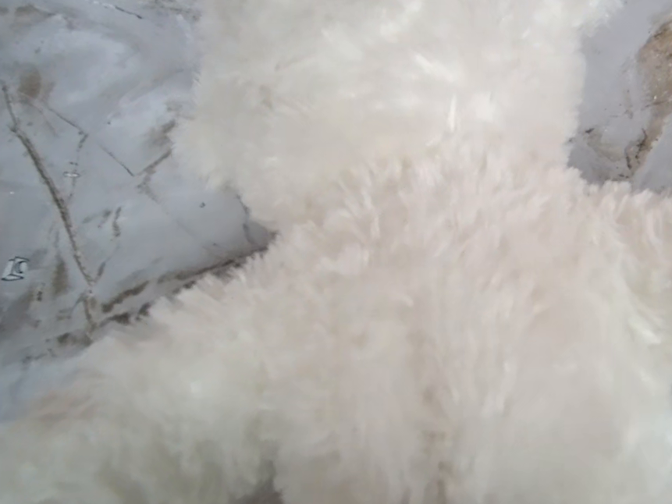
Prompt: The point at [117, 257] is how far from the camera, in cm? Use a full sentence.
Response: Seen from the camera, the point at [117, 257] lies at a depth of 21.5 centimeters.

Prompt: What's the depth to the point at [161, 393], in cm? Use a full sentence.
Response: The depth of the point at [161, 393] is 11.1 centimeters.

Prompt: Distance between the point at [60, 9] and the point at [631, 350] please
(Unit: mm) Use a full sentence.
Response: The distance from the point at [60, 9] to the point at [631, 350] is 259 millimeters.

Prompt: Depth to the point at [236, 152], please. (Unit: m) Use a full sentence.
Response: The point at [236, 152] appears at a camera distance of 0.146 meters.

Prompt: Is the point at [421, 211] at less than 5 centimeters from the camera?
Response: no

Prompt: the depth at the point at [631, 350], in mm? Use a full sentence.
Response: The camera is separated from the point at [631, 350] by 99 millimeters.

